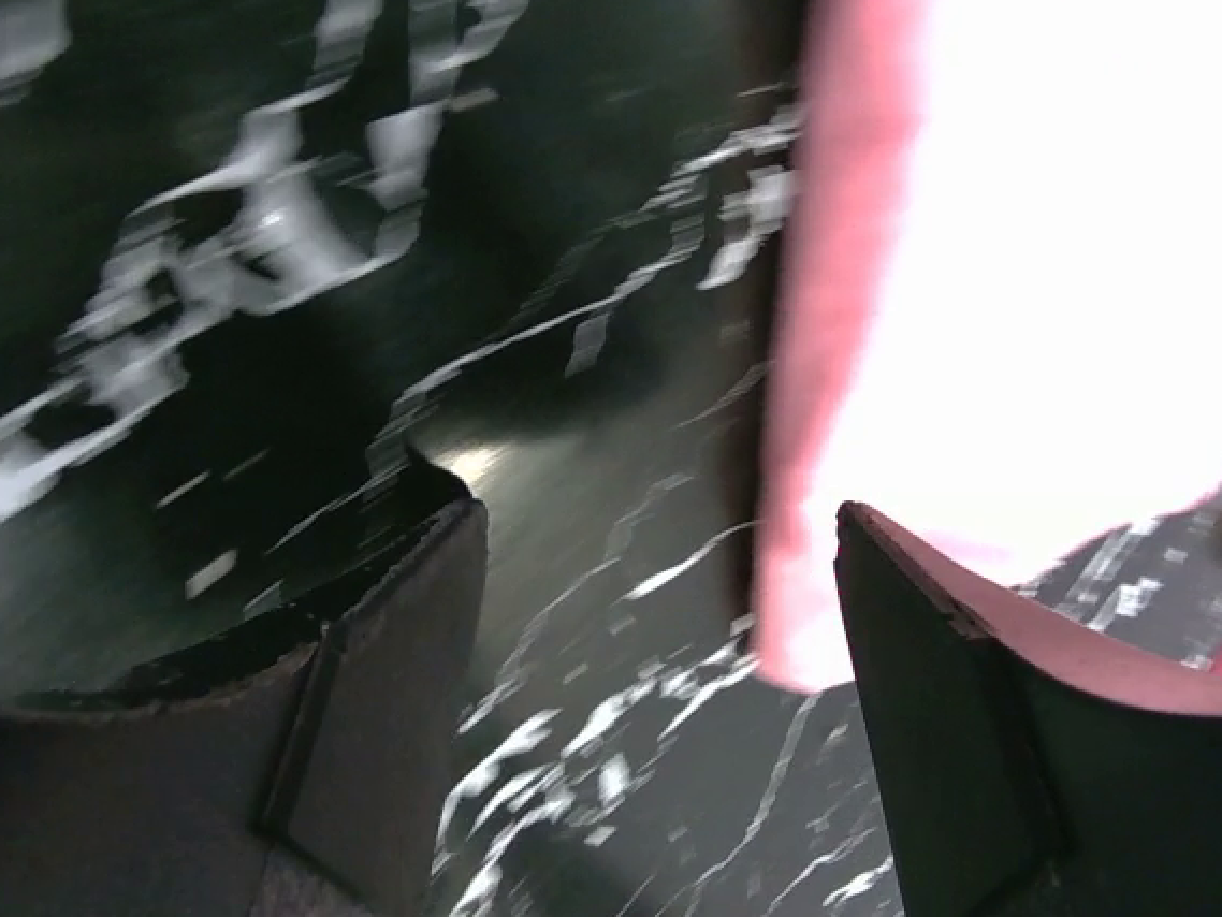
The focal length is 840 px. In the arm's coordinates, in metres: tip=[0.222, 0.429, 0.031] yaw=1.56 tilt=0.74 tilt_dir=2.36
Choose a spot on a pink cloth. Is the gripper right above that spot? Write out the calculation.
Pink cloth: at (1066, 278)
Going straight down, the gripper lands at: (597, 480)
Error right in the image: about 0.110 m
Error up in the image: about 0.031 m
Image right, in the arm's axes = (cos(yaw), sin(yaw)) = (cos(1.56), sin(1.56)) = (0.011, 1.000)
Image up, in the arm's axes = (-sin(yaw), cos(yaw)) = (-1.000, 0.011)
Move = error right * image right + error up * image up = 0.110 * (0.011, 1.000) + 0.031 * (-1.000, 0.011) = (-0.030, 0.110) m
New position = tip + move = (0.222, 0.429) + (-0.030, 0.110) = (0.192, 0.539) m
Distance to move = sqrt((-0.030)^2 + 0.110^2) = 0.114 m
Lined up (within 0.02 m)? 0.114 >= 0.02, so no
